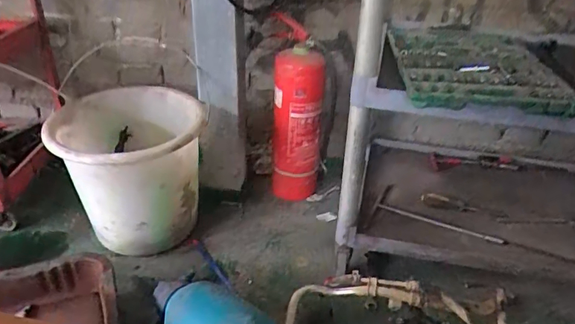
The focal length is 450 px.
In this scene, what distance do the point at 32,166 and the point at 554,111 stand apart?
113.6cm

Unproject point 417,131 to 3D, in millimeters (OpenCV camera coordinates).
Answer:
(392, -92, 1349)

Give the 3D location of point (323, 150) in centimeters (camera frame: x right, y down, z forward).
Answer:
(10.3, -3.2, 127.5)

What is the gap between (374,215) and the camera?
1026mm

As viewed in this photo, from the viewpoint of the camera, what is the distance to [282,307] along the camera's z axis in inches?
36.61

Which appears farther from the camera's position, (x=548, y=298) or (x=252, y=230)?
(x=252, y=230)

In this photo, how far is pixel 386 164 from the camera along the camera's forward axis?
1.24 m

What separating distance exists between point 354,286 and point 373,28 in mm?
487

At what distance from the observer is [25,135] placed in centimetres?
119.8

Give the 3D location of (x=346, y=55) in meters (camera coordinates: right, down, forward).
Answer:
(0.155, -0.278, 1.173)

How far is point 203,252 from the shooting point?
1030mm

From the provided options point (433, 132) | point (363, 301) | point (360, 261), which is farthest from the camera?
point (433, 132)

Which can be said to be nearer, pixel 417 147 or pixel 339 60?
pixel 339 60

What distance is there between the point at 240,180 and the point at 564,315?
0.84 m

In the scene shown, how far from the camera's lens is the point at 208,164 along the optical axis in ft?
4.04

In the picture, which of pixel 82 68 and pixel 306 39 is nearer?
pixel 306 39

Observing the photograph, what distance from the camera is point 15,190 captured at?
1.09m

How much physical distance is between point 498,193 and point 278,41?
2.245ft

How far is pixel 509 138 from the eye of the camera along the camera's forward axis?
136.3cm

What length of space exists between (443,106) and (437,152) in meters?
0.55

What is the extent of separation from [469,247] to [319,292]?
32.9 cm

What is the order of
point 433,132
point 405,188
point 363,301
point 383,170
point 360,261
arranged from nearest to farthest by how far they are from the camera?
point 363,301, point 360,261, point 405,188, point 383,170, point 433,132

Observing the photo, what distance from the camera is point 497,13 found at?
1.17 m
